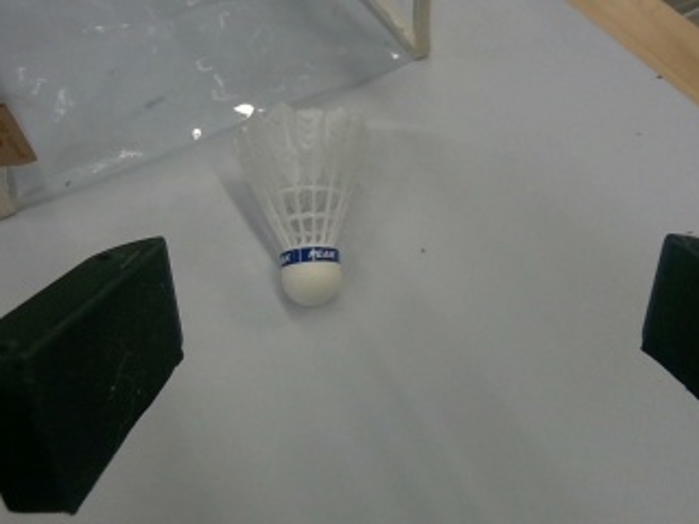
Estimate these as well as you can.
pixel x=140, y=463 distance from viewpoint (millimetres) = 186
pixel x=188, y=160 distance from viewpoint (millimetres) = 252
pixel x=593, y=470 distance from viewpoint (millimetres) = 186
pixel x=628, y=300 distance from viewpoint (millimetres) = 220
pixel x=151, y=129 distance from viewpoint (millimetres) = 260
